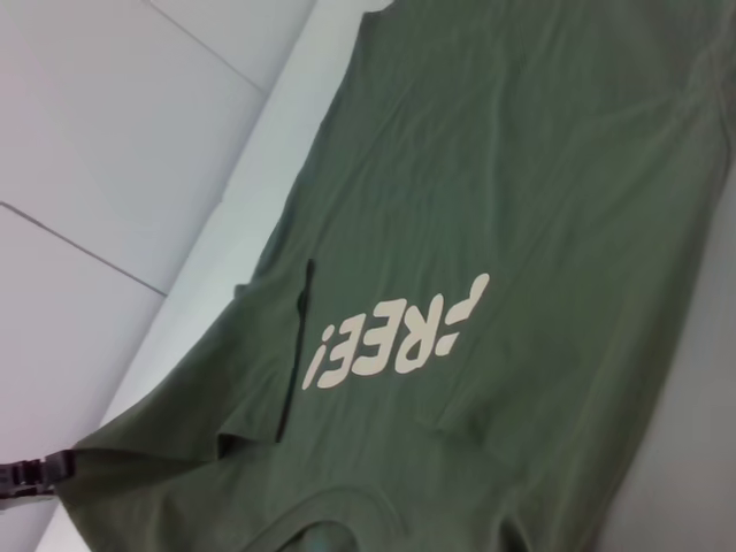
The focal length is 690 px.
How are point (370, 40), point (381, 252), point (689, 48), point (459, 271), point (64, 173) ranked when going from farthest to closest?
point (64, 173) > point (370, 40) > point (381, 252) > point (459, 271) > point (689, 48)

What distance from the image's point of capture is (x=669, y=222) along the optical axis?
0.300 meters

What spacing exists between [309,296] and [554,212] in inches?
10.00

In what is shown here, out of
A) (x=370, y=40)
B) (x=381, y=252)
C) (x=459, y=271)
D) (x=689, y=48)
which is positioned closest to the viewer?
(x=689, y=48)

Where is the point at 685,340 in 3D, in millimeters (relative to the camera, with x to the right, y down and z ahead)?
(120, 24, 272)

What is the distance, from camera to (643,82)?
0.362 m

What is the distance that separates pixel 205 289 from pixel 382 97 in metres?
0.333

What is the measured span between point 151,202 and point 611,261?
0.829 m

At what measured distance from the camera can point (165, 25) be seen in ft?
3.507

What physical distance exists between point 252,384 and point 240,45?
0.761 metres

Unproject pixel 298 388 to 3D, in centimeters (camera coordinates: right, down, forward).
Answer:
(-5.5, 7.8, 49.9)

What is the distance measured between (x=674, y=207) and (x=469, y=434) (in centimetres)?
13.6

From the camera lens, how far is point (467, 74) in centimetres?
54.8

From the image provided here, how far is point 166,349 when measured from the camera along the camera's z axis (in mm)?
853

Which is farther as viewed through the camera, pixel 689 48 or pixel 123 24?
pixel 123 24

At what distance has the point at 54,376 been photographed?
0.904 m

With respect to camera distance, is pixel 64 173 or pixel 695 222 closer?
pixel 695 222

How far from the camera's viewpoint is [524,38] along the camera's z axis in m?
0.500

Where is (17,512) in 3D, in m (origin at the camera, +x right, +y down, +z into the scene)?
(-0.431, 0.282, 0.849)

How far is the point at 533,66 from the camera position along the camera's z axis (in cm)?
46.8

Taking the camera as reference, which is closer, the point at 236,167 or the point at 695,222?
the point at 695,222

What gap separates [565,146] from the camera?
389 mm

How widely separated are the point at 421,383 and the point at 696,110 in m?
0.190
